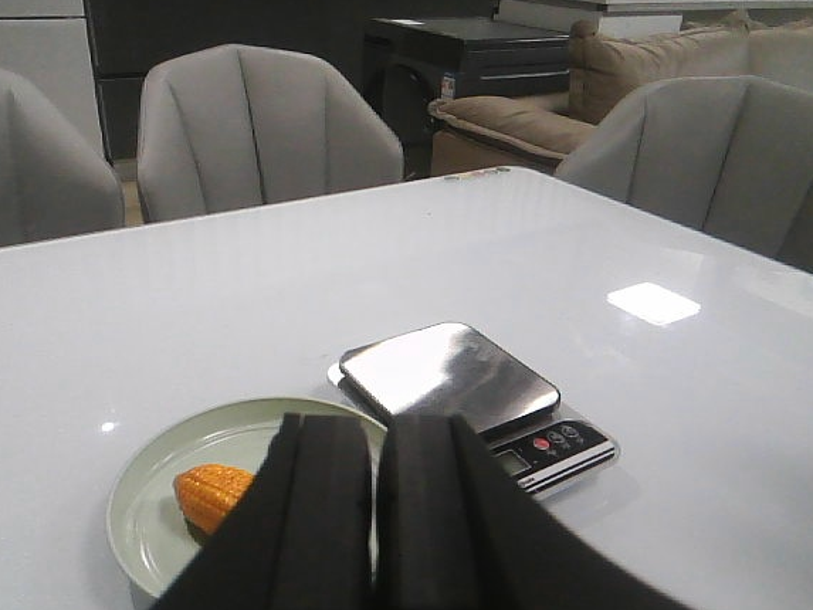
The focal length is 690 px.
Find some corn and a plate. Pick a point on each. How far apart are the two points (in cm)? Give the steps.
Corn: at (210, 490), depth ~ 42.6 cm
Plate: at (153, 545), depth ~ 42.5 cm
Difference across the image ~ 4.7 cm
Depth difference = 42.6 - 42.5 = 0.1 cm
Straight-line distance = sqrt(difference across the image**2 + depth difference**2) = sqrt(4.7**2 + 0.1**2) = 4.7 cm
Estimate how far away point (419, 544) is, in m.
0.09
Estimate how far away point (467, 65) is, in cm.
209.6
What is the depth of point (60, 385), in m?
0.59
